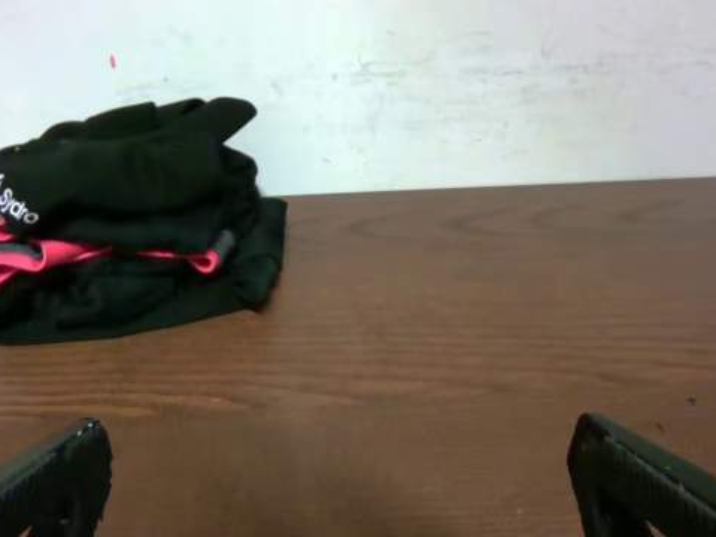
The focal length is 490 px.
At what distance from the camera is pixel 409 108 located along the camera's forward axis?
574 mm

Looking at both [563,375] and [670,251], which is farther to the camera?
[670,251]

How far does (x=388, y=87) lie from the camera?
22.04 inches

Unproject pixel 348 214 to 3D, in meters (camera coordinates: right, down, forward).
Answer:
(-0.012, -0.064, 0.568)

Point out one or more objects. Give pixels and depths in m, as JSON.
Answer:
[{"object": "white wall", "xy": [522, 90], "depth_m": 0.579}]

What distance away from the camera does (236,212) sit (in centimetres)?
42.7

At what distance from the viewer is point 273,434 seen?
298 millimetres

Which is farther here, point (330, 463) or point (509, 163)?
point (509, 163)

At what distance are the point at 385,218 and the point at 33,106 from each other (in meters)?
0.422

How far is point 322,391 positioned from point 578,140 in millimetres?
480

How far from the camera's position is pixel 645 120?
614mm

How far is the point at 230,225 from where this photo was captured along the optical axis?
41.6cm

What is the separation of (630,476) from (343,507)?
0.709 ft

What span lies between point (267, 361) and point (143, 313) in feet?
0.362

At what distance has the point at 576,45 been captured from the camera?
559 millimetres

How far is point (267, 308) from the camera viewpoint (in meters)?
0.411

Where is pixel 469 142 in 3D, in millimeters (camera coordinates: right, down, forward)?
(135, -155, 604)

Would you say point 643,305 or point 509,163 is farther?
point 509,163
